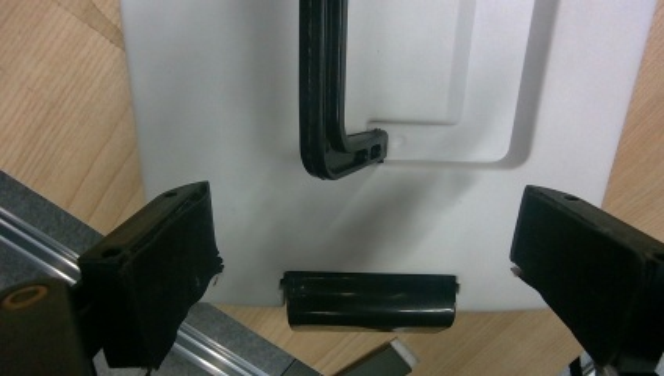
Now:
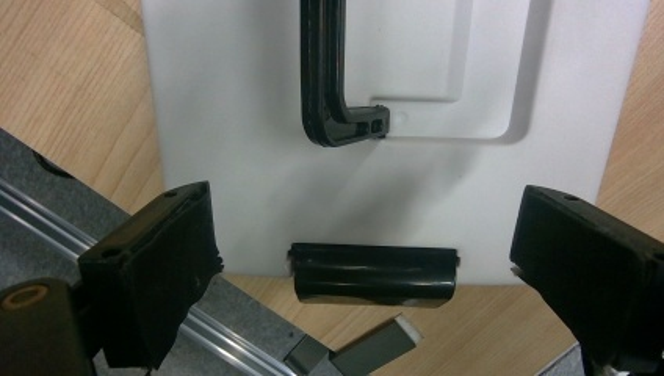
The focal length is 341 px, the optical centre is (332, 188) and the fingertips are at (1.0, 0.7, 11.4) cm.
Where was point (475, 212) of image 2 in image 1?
[474, 237]
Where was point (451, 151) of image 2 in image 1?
[450, 175]
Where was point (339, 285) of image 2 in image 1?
[334, 315]
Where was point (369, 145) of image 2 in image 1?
[366, 172]
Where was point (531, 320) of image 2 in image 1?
[528, 341]
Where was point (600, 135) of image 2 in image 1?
[601, 159]
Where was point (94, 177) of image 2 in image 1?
[70, 200]
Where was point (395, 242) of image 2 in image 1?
[391, 269]
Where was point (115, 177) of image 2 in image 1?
[92, 200]
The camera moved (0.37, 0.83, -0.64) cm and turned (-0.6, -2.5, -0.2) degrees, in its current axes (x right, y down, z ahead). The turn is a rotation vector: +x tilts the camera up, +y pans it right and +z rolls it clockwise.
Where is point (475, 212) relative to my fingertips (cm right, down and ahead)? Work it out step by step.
Match in image 1: (474, 237)
Lens distortion: small
With the camera's turn undone = (474, 237) rotated by (0.6, 2.5, 0.2) degrees = (491, 235)
Disparity in y = 235 - 212 = 23 px
Pixels from centre = 235 - 188 = 47 px
Depth = (focal length * move down - pixels from centre * move ahead) / disparity = (341 * 0.83 - 47 * (-0.64)) / 23 = (283.03 - (-30.08)) / 23 = 313.11 / 23 = 13.6 cm
Right of the camera = (x - centre x) * depth / focal length = (475 - 332) * 13.6 / 341 = 5.7 cm
Down from the camera = (y - centre y) * depth / focal length = (212 - 188) * 13.6 / 341 = 1.0 cm
Offset = (right, down, depth) - fingertips = (5.7, 1.0, 13.6) - (1.0, 0.7, 11.4) = (4.7, 0.3, 2.2) cm
Between the fingers? no
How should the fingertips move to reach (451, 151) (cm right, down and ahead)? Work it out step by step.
Match in image 1: (450, 175)
Lens distortion: small
With the camera's turn undone = (450, 175) rotated by (0.6, 2.5, 0.2) degrees = (467, 172)
Disparity in y = 172 - 151 = 21 px
Pixels from centre = 172 - 188 = -16 px
Depth = (focal length * move down - pixels from centre * move ahead) / disparity = (341 * 0.83 - (-16) * (-0.64)) / 21 = (283.03 - 10.24) / 21 = 272.79 / 21 = 13.0 cm
Right of the camera = (x - centre x) * depth / focal length = (451 - 332) * 13.0 / 341 = 4.5 cm
Down from the camera = (y - centre y) * depth / focal length = (151 - 188) * 13.0 / 341 = -1.4 cm
Offset = (right, down, depth) - fingertips = (4.5, -1.4, 13.0) - (1.0, 0.7, 11.4) = (3.5, -2.1, 1.6) cm
Between the fingers? no
